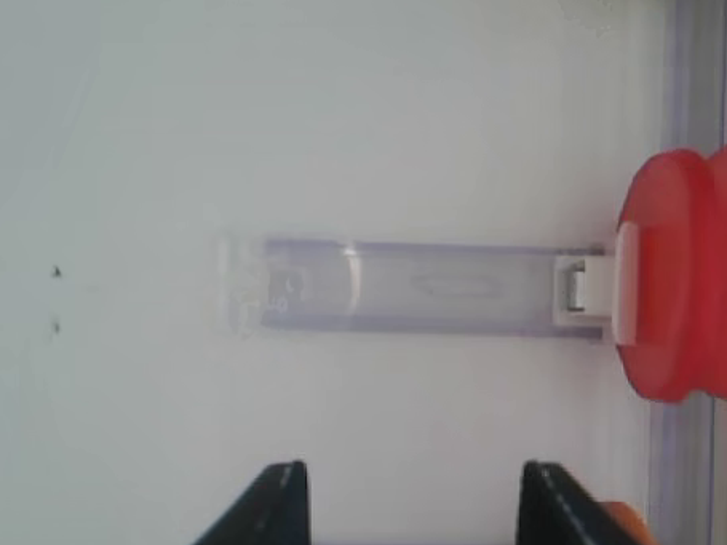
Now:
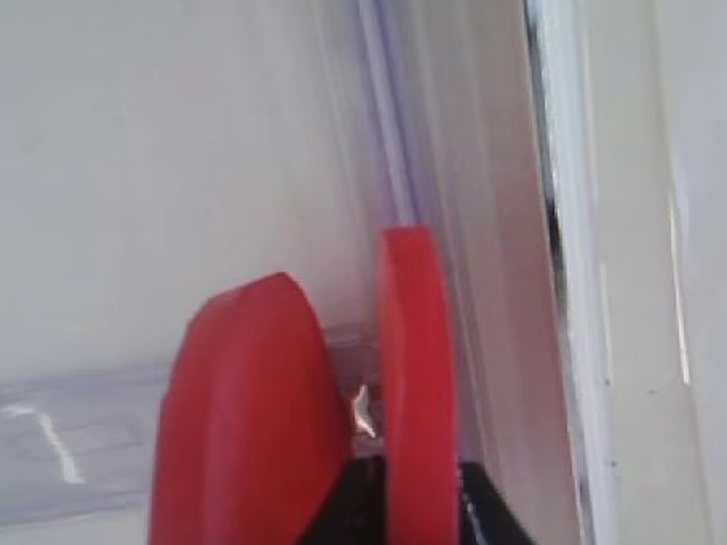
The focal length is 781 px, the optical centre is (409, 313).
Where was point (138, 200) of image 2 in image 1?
[544, 155]
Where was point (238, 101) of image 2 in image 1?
[611, 116]
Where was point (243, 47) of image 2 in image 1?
[621, 92]
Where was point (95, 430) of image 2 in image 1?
[473, 282]
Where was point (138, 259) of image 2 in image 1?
[533, 186]
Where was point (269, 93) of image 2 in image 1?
[627, 116]
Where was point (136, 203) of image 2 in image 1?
[543, 156]
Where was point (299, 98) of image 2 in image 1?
[641, 121]
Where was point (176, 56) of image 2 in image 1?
[587, 90]
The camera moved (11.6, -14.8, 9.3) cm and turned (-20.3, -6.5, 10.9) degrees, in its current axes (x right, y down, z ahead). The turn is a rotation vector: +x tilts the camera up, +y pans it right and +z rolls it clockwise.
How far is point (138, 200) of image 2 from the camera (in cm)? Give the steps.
In image 1: (544, 155)
Lens distortion: small
Without the rotation = (544, 155) rotated by (20.3, 6.5, -10.9) degrees = (599, -217)
Disparity in x = 599 - 138 = 461 px
Pixels from centre = 599 - 409 = 190 px
Depth = (focal length * move right - pixels from centre * move ahead) / disparity = (781 * 11.6 - 190 * 9.3) / 461 = (9059.6 - 1767) / 461 = 7292.6 / 461 = 15.8 cm
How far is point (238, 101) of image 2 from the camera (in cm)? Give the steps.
In image 1: (611, 116)
Lens distortion: small
Without the rotation = (611, 116) rotated by (20.3, 6.5, -10.9) degrees = (677, -294)
Disparity in x = 677 - 238 = 439 px
Pixels from centre = 677 - 409 = 268 px
Depth = (focal length * move right - pixels from centre * move ahead) / disparity = (781 * 11.6 - 268 * 9.3) / 439 = (9059.6 - 2492.4) / 439 = 6567.2 / 439 = 15.0 cm
